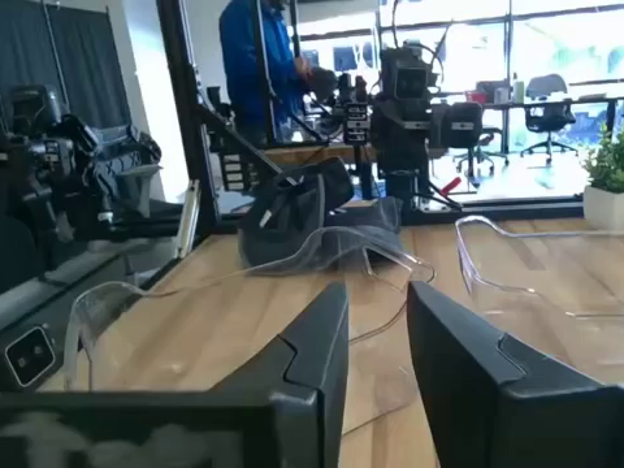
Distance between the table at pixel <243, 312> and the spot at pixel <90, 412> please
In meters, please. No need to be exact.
0.49m

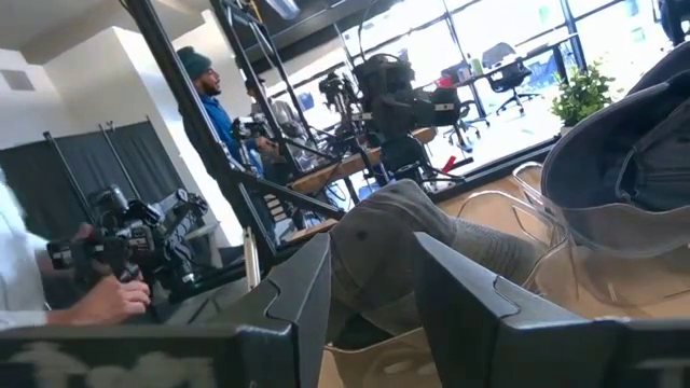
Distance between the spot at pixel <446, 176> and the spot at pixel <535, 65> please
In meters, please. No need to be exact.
3.80m

